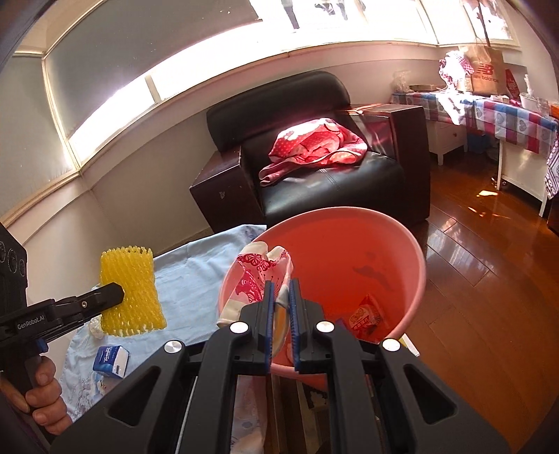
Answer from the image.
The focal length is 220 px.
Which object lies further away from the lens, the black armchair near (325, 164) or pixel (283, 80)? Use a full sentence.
Comparing the black armchair near (325, 164) with pixel (283, 80), the object at greater depth is pixel (283, 80).
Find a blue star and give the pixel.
No blue star in view, so I can't say.
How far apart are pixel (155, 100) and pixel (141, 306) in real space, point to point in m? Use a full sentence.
The distance of pixel (155, 100) from pixel (141, 306) is about 1.409 meters.
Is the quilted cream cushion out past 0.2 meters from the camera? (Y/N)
I can't see the quilted cream cushion here.
